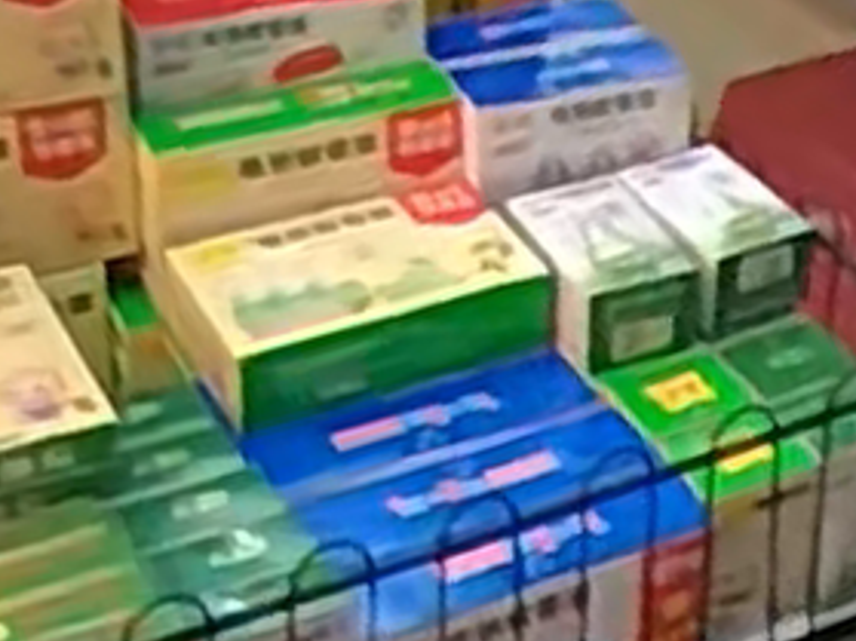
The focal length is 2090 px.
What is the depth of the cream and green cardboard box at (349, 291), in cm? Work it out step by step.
Endpoints: (177, 351), (537, 254)
Actual span ≈ 19.6 cm
Apparent span = sqrt((537 - 177)^2 + (351 - 254)^2) = 373 px
Distance = focal length * actual span / apparent span = 2090 * 19.6 / 373 = 109.8 cm
